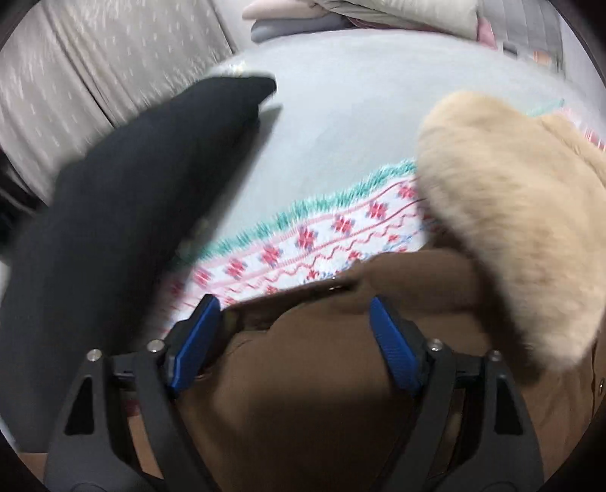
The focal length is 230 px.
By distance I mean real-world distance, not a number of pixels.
Q1. Tell me the distance between the spot at pixel (x=303, y=431) and the spot at pixel (x=360, y=293). No need to be exact.
A1. Around 74mm, point to point.

Q2. What is the depth value of the spot at pixel (x=355, y=403)? No need to be exact.
A2. It's 80mm away.

Q3. At what distance from the camera does the spot at pixel (x=217, y=309) appear? No need to be exact.
A3. Depth: 110mm.

Q4. What's the camera depth reading for the spot at pixel (x=184, y=70)? No need to be exact.
A4. I'd estimate 1270mm.

Q5. How far are the spot at pixel (x=217, y=309) and the spot at pixel (x=134, y=91) from each other? No need to be exact.
A5. ~1775mm

Q6. Is the distance from the camera to the spot at pixel (x=303, y=431) smaller than the distance from the camera to the spot at pixel (x=134, y=91)?
A6. Yes.

Q7. Tell which is farther away: the spot at pixel (x=162, y=206) or the spot at pixel (x=360, y=293).
A7. The spot at pixel (x=162, y=206) is the farther one.

